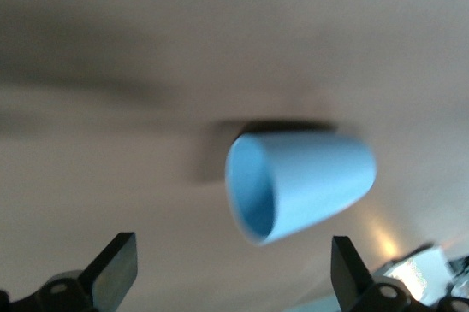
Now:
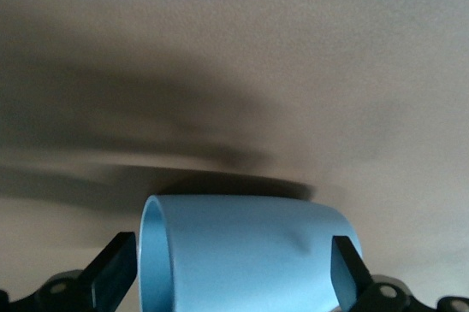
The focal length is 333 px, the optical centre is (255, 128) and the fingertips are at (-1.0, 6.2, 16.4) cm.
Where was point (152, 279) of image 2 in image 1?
[246, 188]
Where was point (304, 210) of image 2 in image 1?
[334, 139]
